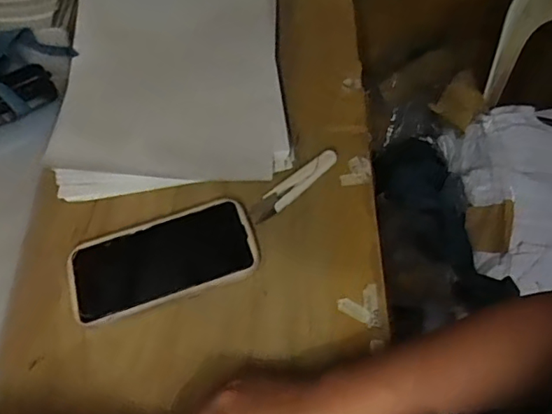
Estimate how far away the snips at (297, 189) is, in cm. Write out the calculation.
Edge pixels: (251, 220), (336, 152)
Physical size ≈ 10.2 cm
Apparent size = √((336 - 251)² + (220 - 152)²) = 109 px
Focal length ≈ 540 px
Depth = focal length · physical size / apparent size = 540 · 10.2 / 109 = 50.5 cm
